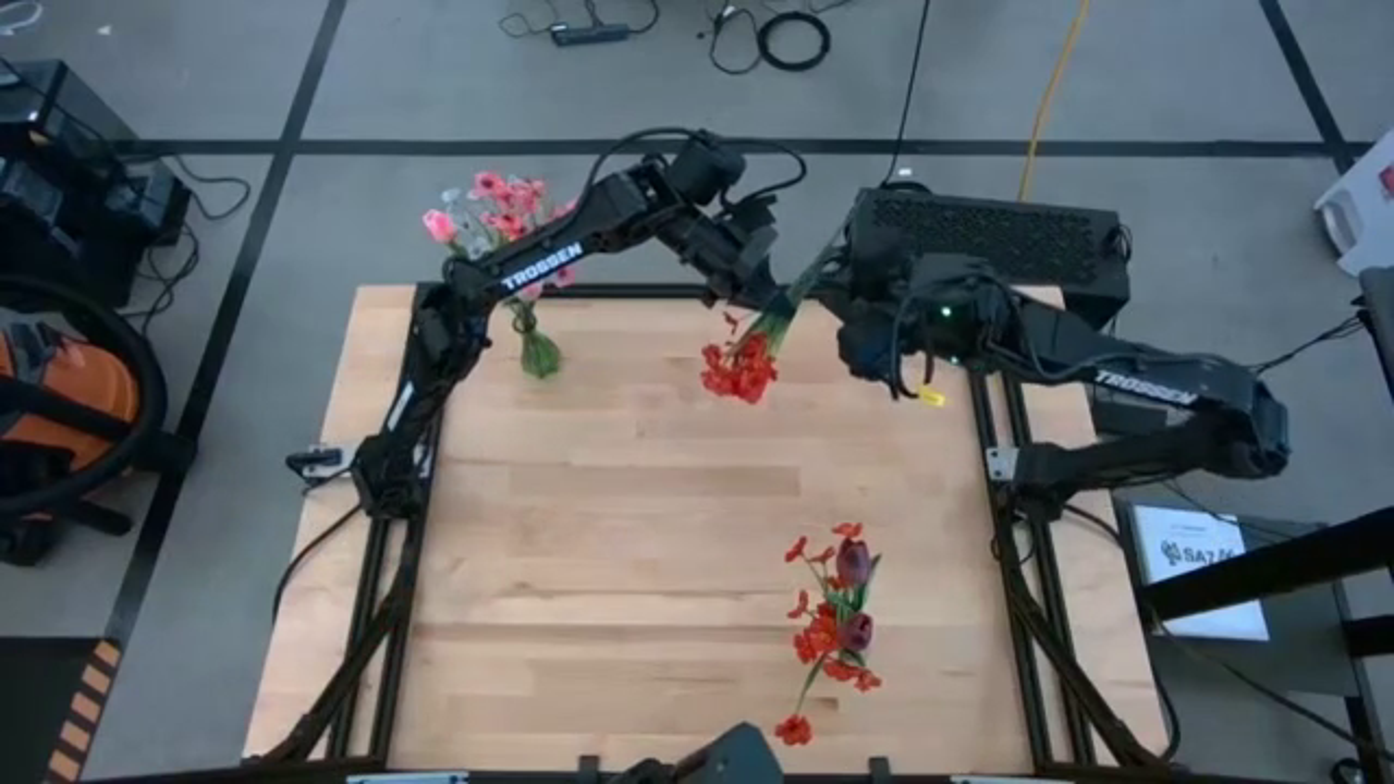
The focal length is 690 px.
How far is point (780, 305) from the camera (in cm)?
81.8
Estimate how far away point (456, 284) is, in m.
0.723
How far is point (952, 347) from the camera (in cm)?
69.7
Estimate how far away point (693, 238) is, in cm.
78.7
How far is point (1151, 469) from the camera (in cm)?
78.4
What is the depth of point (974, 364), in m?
0.702
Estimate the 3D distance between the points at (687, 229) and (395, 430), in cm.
43.6
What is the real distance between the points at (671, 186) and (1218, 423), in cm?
59.1
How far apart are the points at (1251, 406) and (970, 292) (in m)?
0.281
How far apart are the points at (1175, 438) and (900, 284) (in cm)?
34.5
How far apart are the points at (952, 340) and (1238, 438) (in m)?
0.280
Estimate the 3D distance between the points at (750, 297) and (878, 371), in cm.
16.7
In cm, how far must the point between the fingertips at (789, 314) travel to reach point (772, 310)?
2.6
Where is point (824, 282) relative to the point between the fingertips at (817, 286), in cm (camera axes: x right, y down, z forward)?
0.3, -0.1, -2.7
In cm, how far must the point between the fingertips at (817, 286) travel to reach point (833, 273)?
3.1
